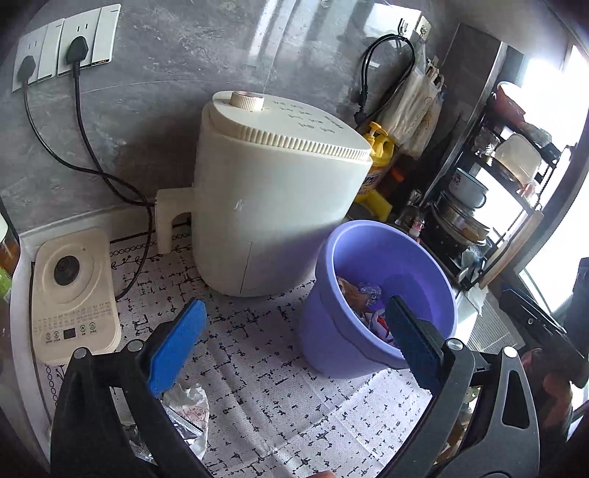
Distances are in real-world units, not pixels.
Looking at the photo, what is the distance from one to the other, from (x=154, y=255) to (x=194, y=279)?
0.09m

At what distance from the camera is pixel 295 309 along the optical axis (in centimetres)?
35.7

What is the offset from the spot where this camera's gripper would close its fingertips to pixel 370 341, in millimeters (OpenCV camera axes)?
(64, 53, 35)

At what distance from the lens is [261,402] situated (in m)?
0.23

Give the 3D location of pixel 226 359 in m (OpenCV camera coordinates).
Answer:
(-0.090, 0.166, 0.261)

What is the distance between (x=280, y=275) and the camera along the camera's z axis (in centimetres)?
31.4

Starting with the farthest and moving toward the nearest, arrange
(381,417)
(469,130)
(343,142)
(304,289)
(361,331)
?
(469,130)
(304,289)
(381,417)
(343,142)
(361,331)

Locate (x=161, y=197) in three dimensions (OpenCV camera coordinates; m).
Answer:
(-0.174, -0.050, 0.258)

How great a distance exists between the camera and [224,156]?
184 mm

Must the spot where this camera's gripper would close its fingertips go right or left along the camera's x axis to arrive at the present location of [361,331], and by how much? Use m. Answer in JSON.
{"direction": "right", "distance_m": 0.056}

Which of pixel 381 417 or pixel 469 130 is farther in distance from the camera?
pixel 469 130

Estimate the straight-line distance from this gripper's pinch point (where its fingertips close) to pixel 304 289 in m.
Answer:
0.27

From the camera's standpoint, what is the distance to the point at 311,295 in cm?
27.7

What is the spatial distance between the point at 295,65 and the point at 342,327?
1.349 ft

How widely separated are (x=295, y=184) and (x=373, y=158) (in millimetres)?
409

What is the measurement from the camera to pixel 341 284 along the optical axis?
31.7cm

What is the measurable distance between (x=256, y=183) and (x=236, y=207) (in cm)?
3.4

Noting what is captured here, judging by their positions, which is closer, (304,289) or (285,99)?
(285,99)

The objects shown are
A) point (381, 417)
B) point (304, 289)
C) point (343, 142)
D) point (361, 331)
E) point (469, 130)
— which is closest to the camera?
point (361, 331)

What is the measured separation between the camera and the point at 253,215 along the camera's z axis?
0.22m

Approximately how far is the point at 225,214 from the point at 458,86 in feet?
2.67

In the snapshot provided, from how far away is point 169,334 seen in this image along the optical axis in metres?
0.07

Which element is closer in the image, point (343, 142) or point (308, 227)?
point (343, 142)

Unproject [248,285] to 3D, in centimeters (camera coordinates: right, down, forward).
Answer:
(-6.3, 6.8, 30.5)

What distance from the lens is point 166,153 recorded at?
31.6 cm

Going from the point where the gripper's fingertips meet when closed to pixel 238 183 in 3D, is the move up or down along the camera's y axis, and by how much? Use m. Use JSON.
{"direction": "up", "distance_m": 0.082}

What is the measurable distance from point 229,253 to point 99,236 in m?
0.26
